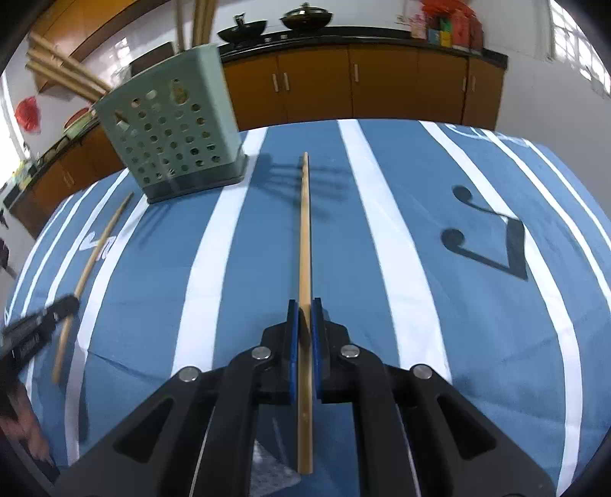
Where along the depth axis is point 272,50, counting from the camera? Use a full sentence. From the lens, point 272,50 is about 88.3 centimeters away.
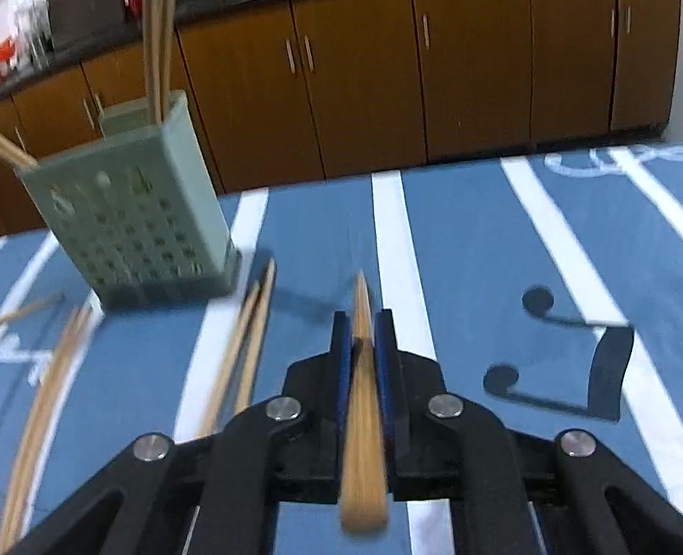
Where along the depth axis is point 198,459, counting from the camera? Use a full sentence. From the lens, point 198,459 is about 6.9 centimeters away.
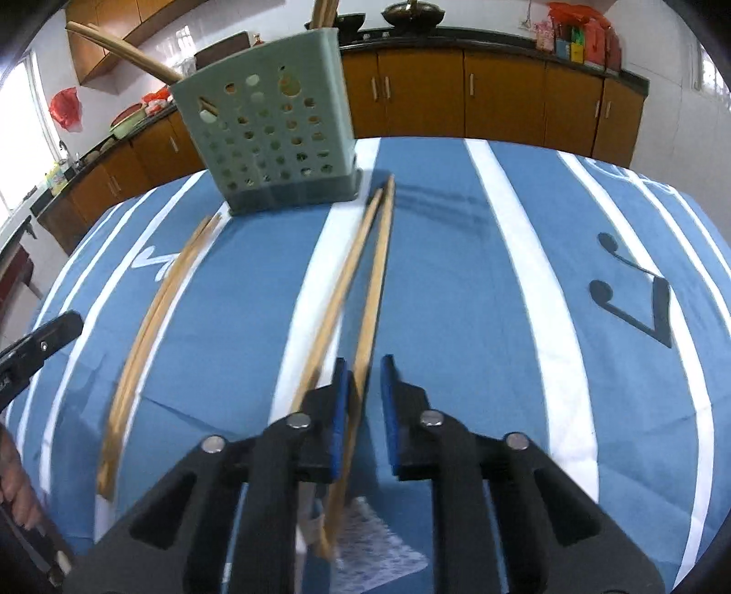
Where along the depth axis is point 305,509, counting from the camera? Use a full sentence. From the lens, point 305,509 is about 9.3 centimeters away.
